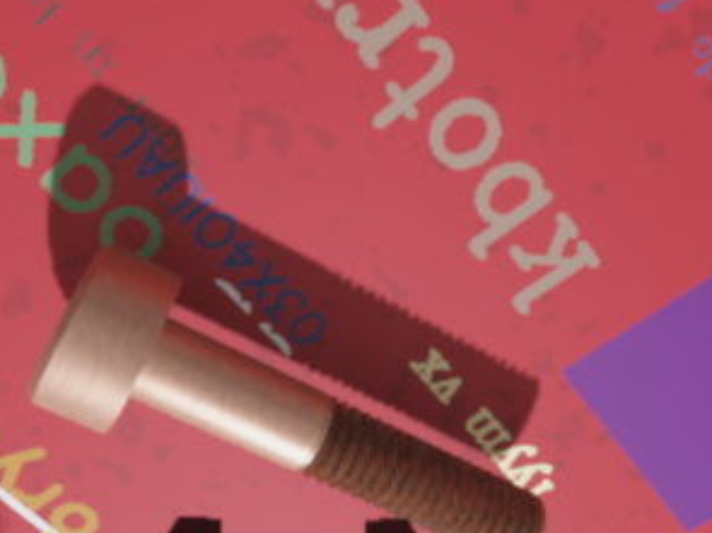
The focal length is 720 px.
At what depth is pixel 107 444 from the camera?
187 mm

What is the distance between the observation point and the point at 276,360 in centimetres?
18.0

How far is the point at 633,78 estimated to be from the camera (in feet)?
0.522

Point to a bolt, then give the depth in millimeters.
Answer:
[264,411], 153 millimeters

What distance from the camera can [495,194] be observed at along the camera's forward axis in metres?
0.167

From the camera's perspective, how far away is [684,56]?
0.519 ft

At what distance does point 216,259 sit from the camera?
16.8 centimetres

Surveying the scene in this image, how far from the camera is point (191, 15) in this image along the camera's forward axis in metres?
0.147
